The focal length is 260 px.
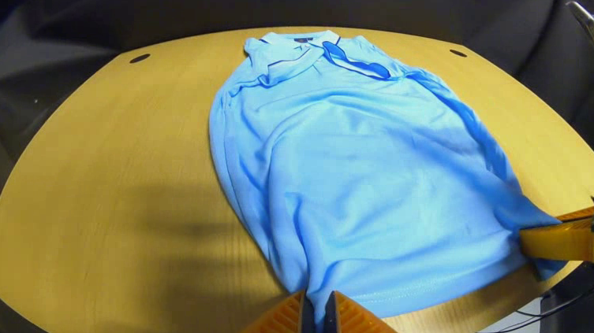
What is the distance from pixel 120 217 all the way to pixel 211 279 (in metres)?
0.106

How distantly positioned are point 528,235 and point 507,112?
12.04 inches

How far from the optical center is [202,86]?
1.059ft

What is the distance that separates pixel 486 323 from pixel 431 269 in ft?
0.223

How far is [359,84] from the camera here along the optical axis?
1.041ft

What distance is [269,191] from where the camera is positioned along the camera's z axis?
18.1 centimetres

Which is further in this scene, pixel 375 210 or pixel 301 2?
pixel 301 2

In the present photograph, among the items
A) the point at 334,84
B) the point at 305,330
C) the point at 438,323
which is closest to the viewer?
the point at 305,330

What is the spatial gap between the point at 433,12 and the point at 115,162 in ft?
2.595

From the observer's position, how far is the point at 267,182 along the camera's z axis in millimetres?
191

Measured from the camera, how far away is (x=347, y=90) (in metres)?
0.283

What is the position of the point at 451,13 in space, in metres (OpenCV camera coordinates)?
(0.416, -0.512, 0.490)

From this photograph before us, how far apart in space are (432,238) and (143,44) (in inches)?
31.46

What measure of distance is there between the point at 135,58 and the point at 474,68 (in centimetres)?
81.5

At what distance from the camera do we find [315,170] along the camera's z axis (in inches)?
7.97

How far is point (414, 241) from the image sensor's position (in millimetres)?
153

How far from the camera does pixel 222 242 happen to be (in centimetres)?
16.2

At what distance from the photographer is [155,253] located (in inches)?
5.97

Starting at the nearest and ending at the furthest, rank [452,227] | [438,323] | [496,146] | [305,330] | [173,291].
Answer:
1. [305,330]
2. [438,323]
3. [173,291]
4. [452,227]
5. [496,146]

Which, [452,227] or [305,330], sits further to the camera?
[452,227]

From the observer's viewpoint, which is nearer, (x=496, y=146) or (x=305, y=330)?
(x=305, y=330)

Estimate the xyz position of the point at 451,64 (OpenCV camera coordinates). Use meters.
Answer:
(0.329, -0.263, 0.437)

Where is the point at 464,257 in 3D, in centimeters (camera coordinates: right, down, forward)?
(11.6, 7.2, 13.7)
